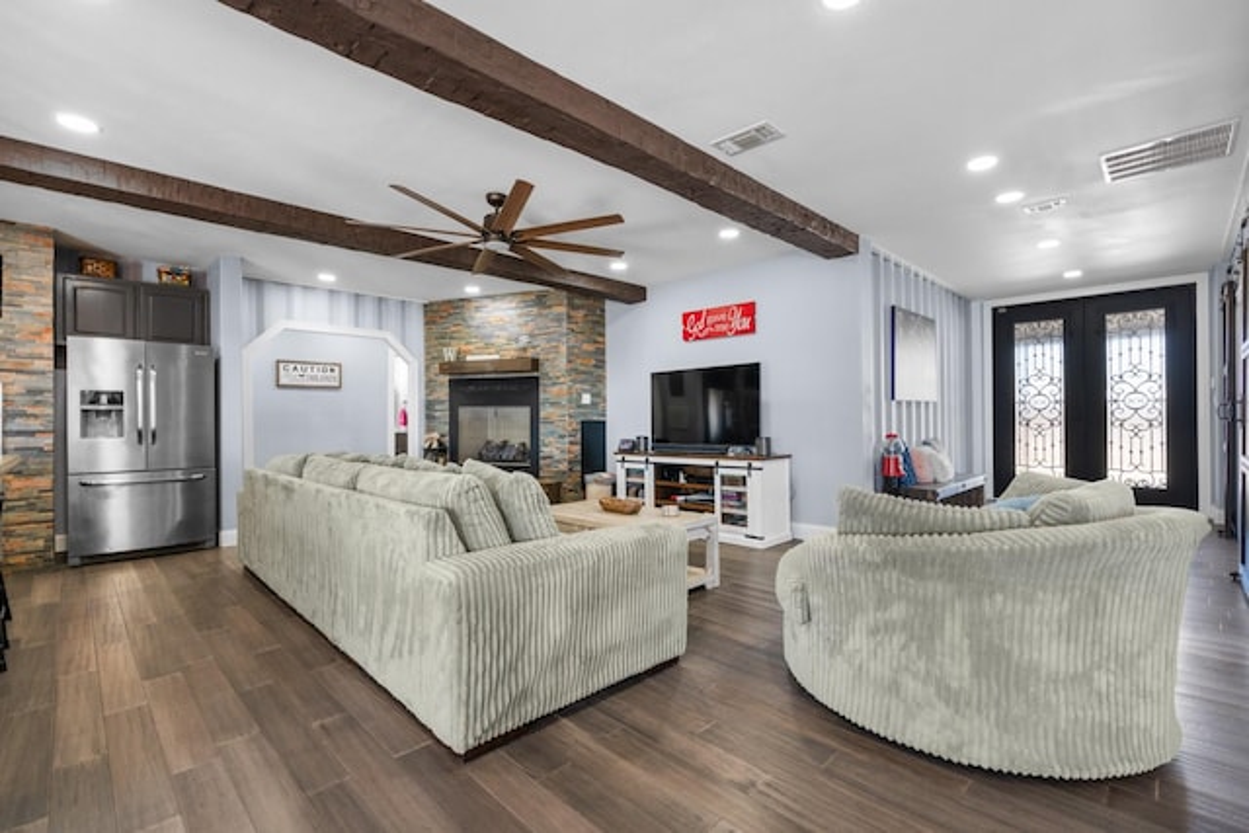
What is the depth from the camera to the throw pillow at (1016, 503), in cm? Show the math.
Opposite edges: (992, 503), (1039, 499)
Real size across the line of sight ≈ 18.8 cm
Apparent size = √((1039 − 992)² + (503 − 499)²) = 47 px
Focal length ≈ 590 px
Distance = focal length × real size / apparent size = 590 × 18.8 / 47 = 236.0 cm
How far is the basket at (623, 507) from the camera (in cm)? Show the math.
Opposite edges: (598, 503), (642, 508)
Real size across the line of sight ≈ 29.4 cm
Apparent size = √((642 − 598)² + (508 − 503)²) = 44 px
Distance = focal length × real size / apparent size = 590 × 29.4 / 44 = 394.2 cm
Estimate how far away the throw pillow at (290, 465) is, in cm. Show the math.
Opposite edges: (264, 466), (304, 466)
Real size across the line of sight ≈ 26.9 cm
Apparent size = 304 − 264 = 40 px
Distance = focal length × real size / apparent size = 590 × 26.9 / 40 = 396.8 cm
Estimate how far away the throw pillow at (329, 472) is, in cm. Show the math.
Opposite edges: (304, 464), (358, 477)
Real size across the line of sight ≈ 31.1 cm
Apparent size = √((358 − 304)² + (477 − 464)²) = 56 px
Distance = focal length × real size / apparent size = 590 × 31.1 / 56 = 327.7 cm
